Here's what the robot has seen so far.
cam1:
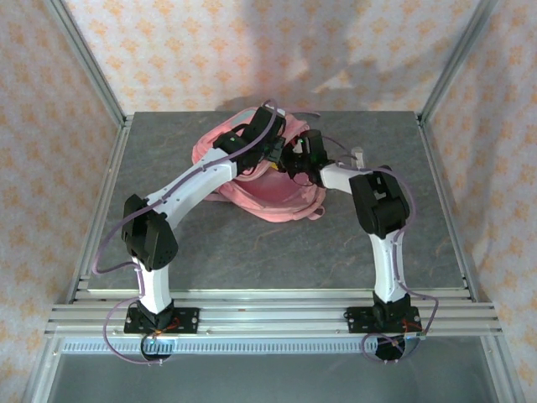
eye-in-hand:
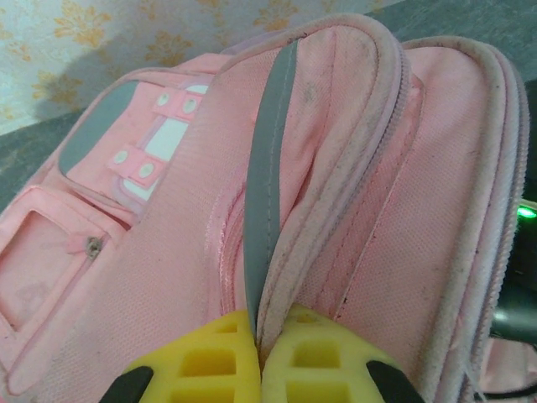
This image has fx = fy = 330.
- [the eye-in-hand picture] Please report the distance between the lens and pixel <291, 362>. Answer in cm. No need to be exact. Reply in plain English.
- From where the picture was taken, pixel <291, 362> is about 7 centimeters away.
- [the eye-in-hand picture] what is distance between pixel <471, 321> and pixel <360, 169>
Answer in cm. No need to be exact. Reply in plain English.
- The estimated distance from pixel <360, 169> to pixel <471, 321> is 5 centimeters.
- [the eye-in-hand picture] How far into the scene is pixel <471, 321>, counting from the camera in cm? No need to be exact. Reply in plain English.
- Along the camera's viewing axis, pixel <471, 321> is 8 centimeters out.
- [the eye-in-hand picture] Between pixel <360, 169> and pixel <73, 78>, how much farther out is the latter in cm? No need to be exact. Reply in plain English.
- The difference in camera distance, pixel <73, 78> minus pixel <360, 169>, is 31 centimeters.
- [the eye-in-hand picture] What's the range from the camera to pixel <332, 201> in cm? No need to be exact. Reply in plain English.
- The distance between the lens and pixel <332, 201> is 8 centimeters.
